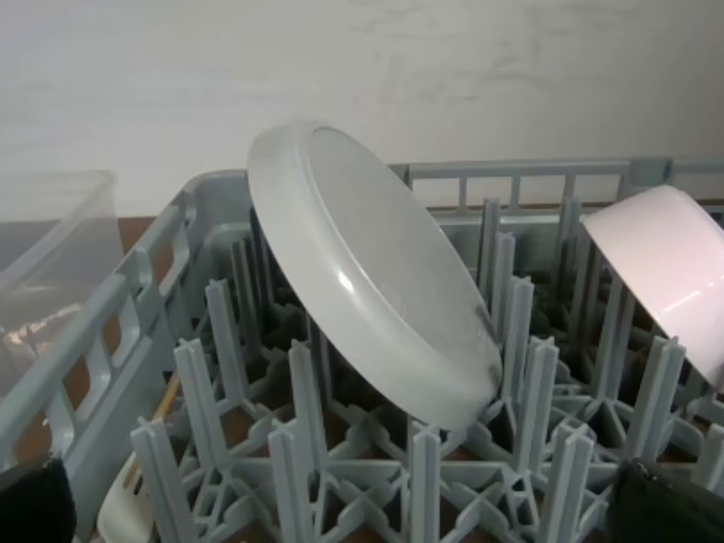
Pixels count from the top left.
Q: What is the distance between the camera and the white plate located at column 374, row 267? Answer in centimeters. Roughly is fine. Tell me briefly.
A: The white plate located at column 374, row 267 lies at roughly 25 cm from the camera.
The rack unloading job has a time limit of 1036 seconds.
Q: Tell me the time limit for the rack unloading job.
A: 1036 seconds
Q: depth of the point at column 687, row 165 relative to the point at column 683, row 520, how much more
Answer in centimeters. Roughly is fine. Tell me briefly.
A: Depth-wise, the point at column 687, row 165 exceeds the point at column 683, row 520 by 35 cm.
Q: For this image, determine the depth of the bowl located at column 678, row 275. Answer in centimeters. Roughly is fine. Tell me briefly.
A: Along the camera's viewing axis, the bowl located at column 678, row 275 is 28 cm out.
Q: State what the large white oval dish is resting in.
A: The large white dish is resting in a grey plastic dish rack.
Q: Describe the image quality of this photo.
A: Slightly soft and low resolution
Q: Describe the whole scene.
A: A grey plastic dish rack with upright pegs stands in front of a pale, scuffed wall. A large white dish leans in the middle, and a pale pinkish-white cup or bowl is tilted on the right. A clear plastic container sits to the left of the rack, and dark gripper tips show at the lower corners.
